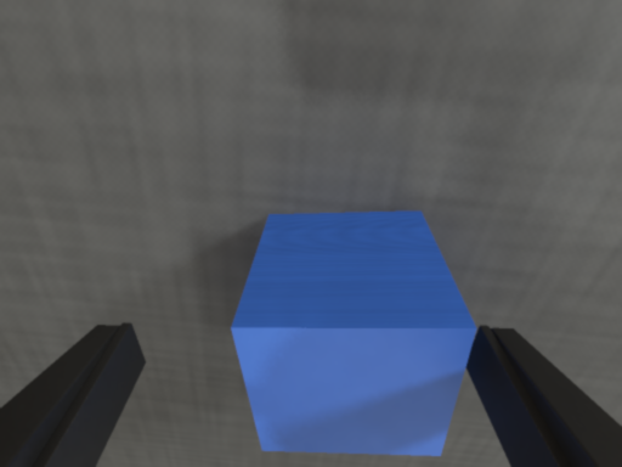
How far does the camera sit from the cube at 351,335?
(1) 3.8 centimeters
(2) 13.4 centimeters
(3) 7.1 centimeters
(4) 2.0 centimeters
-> 3
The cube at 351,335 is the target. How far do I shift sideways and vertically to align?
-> 1.0 centimeters to the right, 1.2 centimeters up.
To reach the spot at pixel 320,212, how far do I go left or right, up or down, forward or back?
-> 0.4 centimeters to the right, 1.4 centimeters up, 4.3 centimeters forward.
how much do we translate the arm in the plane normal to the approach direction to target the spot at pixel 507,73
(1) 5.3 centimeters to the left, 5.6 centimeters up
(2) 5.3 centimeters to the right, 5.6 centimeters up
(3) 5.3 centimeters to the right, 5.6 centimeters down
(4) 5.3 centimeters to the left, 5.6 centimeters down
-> 2
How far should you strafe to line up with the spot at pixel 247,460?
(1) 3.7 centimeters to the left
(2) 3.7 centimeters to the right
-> 1
